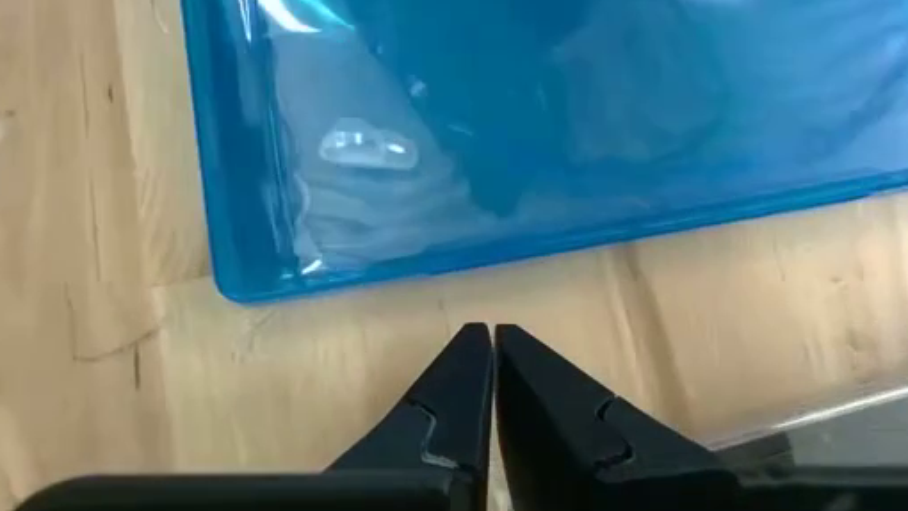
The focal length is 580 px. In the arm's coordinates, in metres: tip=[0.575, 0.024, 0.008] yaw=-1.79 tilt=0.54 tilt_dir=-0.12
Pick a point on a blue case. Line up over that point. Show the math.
Blue case: at (483, 100)
Where the gripper would land: (502, 352)
Error right in the image ≈ -0.003 m
Error up in the image ≈ 0.052 m
Image right, in the arm's axes = (cos(yaw), sin(yaw)) = (cos(-1.79), sin(-1.79)) = (-0.217, -0.976)
Image up, in the arm's axes = (-sin(yaw), cos(yaw)) = (0.976, -0.217)
Move = error right · image right + error up · image up = -0.003 · (-0.217, -0.976) + 0.052 · (0.976, -0.217) = (0.051, -0.008) m
New position = tip + move = (0.575, 0.024) + (0.051, -0.008) = (0.626, 0.016) m
Distance to move = √(0.051² + (-0.008)²) = 0.052 m
Lined up already (within 0.02 m)? 0.052 ≥ 0.02, so no
